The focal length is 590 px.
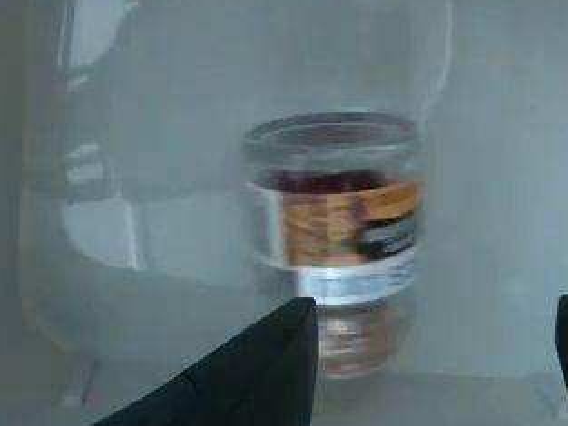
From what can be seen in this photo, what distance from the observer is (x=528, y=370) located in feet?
0.64

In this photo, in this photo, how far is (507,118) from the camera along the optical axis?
0.545 ft

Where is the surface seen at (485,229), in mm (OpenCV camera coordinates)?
(63, 5, 176)

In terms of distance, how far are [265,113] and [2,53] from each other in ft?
0.20

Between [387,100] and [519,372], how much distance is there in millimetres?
107

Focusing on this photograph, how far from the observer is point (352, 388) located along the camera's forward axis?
0.18 metres

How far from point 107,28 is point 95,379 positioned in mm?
93

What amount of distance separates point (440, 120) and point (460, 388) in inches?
3.44

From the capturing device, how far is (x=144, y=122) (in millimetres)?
156

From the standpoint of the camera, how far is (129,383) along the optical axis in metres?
0.17

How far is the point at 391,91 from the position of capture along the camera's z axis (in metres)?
0.16

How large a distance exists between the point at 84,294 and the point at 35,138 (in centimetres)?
4.3

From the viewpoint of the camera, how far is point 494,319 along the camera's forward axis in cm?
18.6

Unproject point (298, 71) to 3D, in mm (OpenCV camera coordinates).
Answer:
(4, -37, 155)

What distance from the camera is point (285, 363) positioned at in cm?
8.5

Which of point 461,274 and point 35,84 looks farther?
point 461,274

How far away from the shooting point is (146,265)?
0.17 metres

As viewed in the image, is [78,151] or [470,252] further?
[470,252]

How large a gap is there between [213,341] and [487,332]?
0.290 ft

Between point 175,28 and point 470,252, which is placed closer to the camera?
point 175,28

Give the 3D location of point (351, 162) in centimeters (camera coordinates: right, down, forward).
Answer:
(1.9, -1.4, 15.8)
